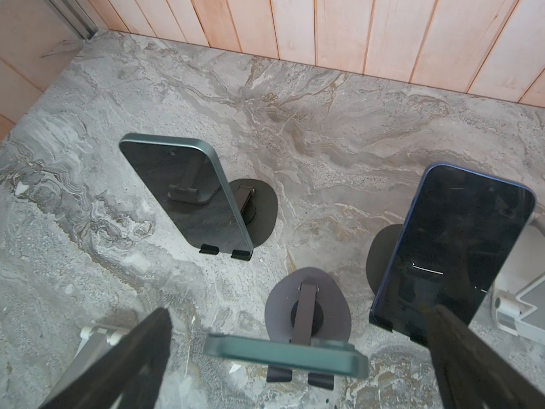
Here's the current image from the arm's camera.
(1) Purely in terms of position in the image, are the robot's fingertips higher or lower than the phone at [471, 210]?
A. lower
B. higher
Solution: A.
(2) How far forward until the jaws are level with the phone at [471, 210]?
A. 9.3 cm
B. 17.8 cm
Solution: A.
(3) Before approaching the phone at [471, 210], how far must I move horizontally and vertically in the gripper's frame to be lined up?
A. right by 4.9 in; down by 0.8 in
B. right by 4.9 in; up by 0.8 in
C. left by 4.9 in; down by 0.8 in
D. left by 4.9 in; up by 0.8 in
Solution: A.
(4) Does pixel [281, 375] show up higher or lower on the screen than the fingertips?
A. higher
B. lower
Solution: B.
